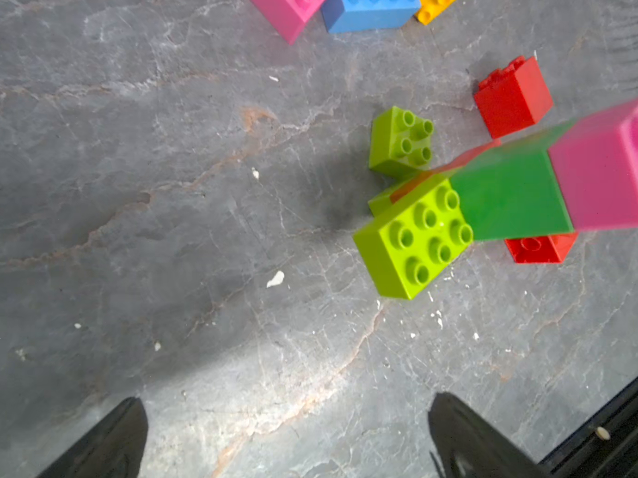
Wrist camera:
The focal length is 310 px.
Q1. Distance and direction, both horizontal and vertical, from the gripper's aim to the lime base brick located at [419, 233]? Answer in cm.
A1. right 5.7 cm, then up 3.0 cm

Q2. What is the depth value of the lime base brick located at [419, 233]? Answer in cm.
A2. 13.4 cm

